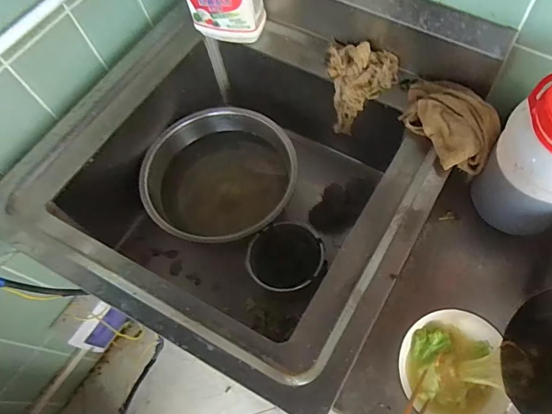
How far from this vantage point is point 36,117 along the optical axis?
0.84 m

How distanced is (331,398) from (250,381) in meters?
0.12

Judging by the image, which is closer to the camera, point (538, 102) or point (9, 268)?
point (538, 102)

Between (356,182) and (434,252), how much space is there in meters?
0.27

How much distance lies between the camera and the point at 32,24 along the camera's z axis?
77.9 centimetres

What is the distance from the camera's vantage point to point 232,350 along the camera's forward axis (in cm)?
61.7

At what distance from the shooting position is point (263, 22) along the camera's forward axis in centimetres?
90.8

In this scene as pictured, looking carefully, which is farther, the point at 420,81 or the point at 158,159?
the point at 158,159

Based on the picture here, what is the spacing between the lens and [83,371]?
131.1 centimetres

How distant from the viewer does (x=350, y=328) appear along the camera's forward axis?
2.006 ft

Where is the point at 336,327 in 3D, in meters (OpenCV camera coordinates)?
(0.093, 0.183, 0.618)

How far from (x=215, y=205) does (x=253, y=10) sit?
0.42 metres

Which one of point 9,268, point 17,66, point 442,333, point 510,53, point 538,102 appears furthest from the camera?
point 9,268

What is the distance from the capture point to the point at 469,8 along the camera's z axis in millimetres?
675

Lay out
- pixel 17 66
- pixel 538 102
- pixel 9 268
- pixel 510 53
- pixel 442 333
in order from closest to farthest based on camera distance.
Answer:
pixel 538 102, pixel 442 333, pixel 510 53, pixel 17 66, pixel 9 268

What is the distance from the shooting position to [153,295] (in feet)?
2.25

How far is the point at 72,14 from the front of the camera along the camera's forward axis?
827 mm

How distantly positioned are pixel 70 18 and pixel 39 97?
151mm

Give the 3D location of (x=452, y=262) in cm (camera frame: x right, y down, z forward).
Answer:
(32.4, 10.2, 72.5)

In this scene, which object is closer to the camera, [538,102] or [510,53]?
[538,102]

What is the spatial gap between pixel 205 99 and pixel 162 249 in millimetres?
361

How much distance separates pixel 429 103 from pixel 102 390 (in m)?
1.24

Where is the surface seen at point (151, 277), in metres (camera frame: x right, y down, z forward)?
(-0.195, 0.115, 0.703)
